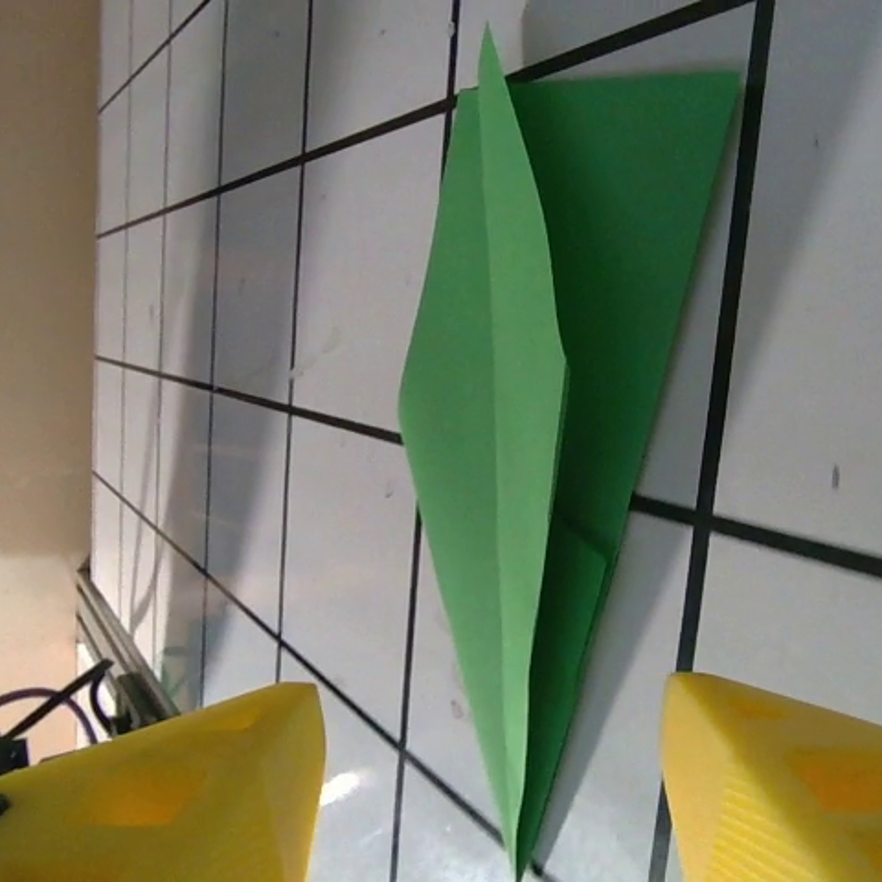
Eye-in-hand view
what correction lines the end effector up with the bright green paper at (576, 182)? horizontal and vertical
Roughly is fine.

Right by 2 cm / up by 5 cm.

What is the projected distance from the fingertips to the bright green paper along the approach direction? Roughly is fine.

~11 cm.

